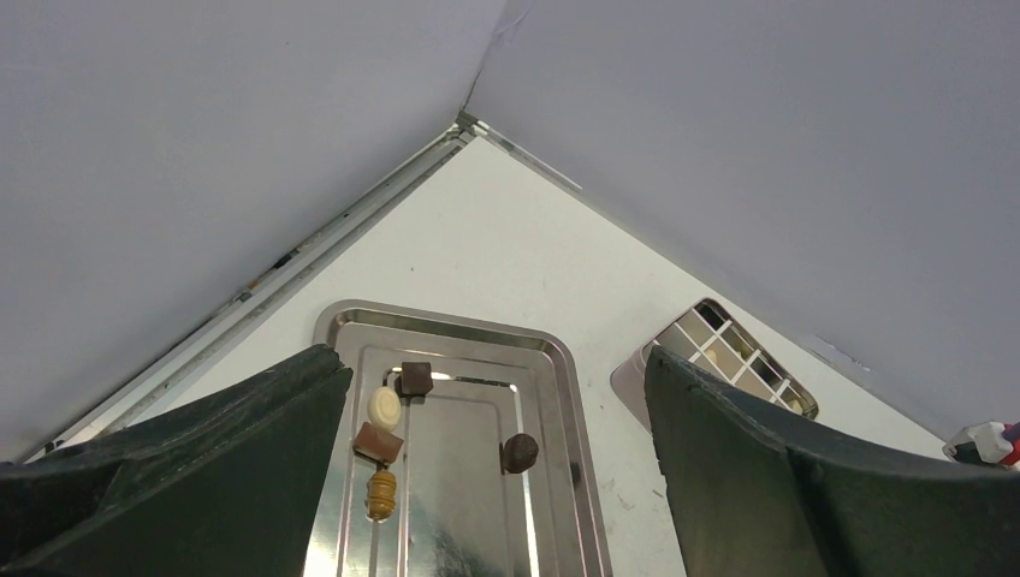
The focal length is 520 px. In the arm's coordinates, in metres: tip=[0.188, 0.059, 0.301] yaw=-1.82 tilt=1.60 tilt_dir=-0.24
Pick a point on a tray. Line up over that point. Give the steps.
Tray: at (482, 522)
Spot straight below the gripper: below the picture
Offset right in the picture ≈ 0.108 m
Offset up in the picture ≈ 0.050 m
Picture right, in the arm's axes = (cos(yaw), sin(yaw)) = (cos(-1.82), sin(-1.82)) = (-0.247, -0.969)
Picture up, in the arm's axes = (-sin(yaw), cos(yaw)) = (0.969, -0.247)
Move = offset right * picture right + offset up * picture up = 0.108 * (-0.247, -0.969) + 0.050 * (0.969, -0.247) = (0.022, -0.117) m
Goal = tip + move = (0.188, 0.059) + (0.022, -0.117) = (0.210, -0.058) m
Length of the move = sqrt(0.022^2 + (-0.117)^2) = 0.119 m
Lined up before moving (within 0.02 m)? 0.119 >= 0.02, so no
